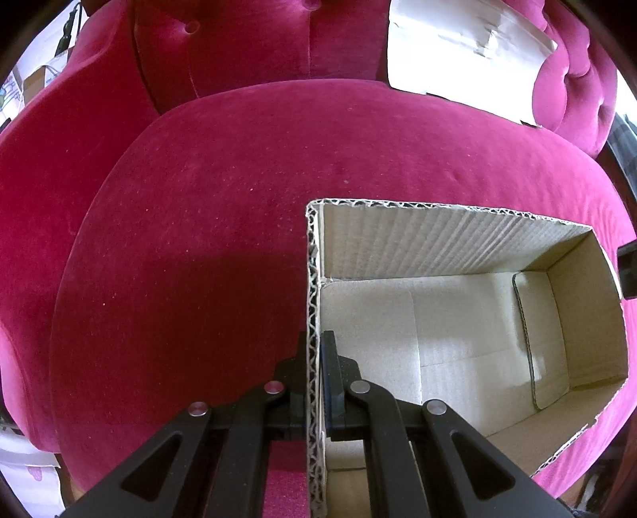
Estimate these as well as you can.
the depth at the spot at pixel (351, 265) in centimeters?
15.0 centimeters.
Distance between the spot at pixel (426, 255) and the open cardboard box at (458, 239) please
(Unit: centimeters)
2.3 centimeters.
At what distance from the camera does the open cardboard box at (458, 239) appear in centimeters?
12.7 centimeters.
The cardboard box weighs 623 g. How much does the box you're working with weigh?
623 g
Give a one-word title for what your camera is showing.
Unboxed
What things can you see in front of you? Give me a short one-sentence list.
I can see a tufted velvet chair, an open cardboard box, a piece of pale card or packaging, and my black gripper jaws.
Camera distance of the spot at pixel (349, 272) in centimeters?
15.5 centimeters.
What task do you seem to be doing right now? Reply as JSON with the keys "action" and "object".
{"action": "gripping by the side wall", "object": "open cardboard box"}
